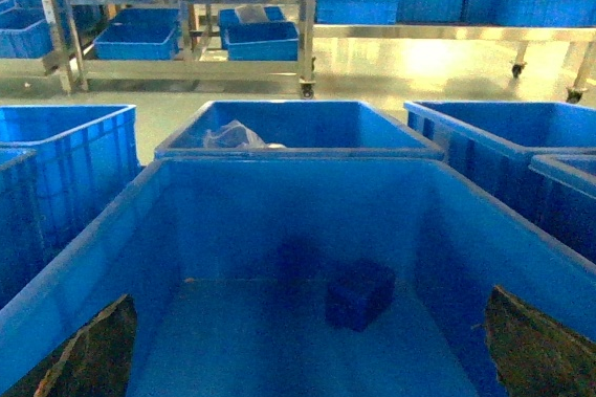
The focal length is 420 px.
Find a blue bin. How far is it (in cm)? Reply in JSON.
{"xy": [378, 139], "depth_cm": 74.9}
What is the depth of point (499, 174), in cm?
54.7
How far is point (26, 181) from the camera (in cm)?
49.2
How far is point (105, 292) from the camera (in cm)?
29.5
